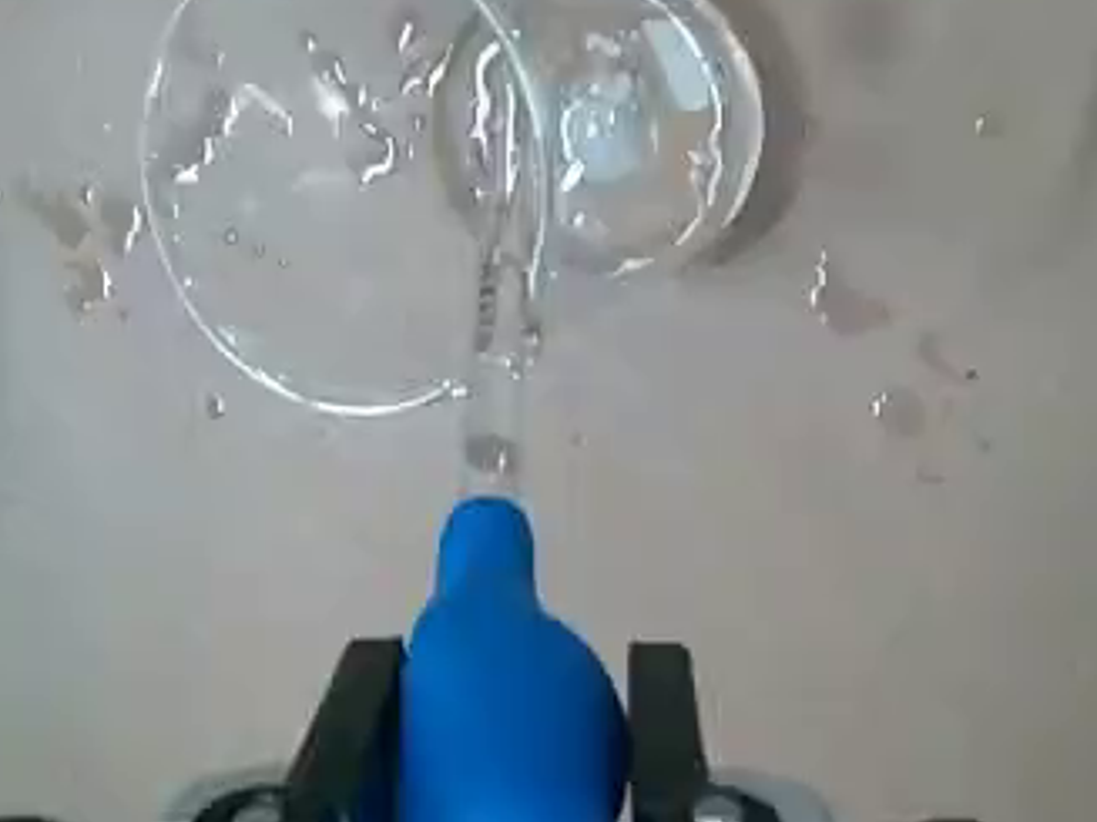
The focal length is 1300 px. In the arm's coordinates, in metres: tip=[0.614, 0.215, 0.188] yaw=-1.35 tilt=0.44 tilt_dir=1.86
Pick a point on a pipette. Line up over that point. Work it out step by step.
Pipette: at (508, 736)
Spot straight below the gripper: (880, 370)
Offset right in the image ≈ 0.010 m (measured parallel to the ground, though from here the point appears left of the landing spot)
Offset up in the image ≈ 0.008 m (measured parallel to the ground, though from here the point appears below the landing spot)
Image right, in the arm's axes = (cos(yaw), sin(yaw)) = (cos(-1.35), sin(-1.35)) = (0.219, -0.976)
Image up, in the arm's axes = (-sin(yaw), cos(yaw)) = (0.976, 0.219)
Move = offset right · image right + offset up · image up = 0.010 · (0.219, -0.976) + 0.008 · (0.976, 0.219) = (0.010, -0.008) m
New position = tip + move = (0.614, 0.215) + (0.010, -0.008) = (0.624, 0.207) m
Length of the move = √(0.010² + (-0.008)²) = 0.013 m
Lined up before moving (within 0.02 m)? 0.013 < 0.02, so yes
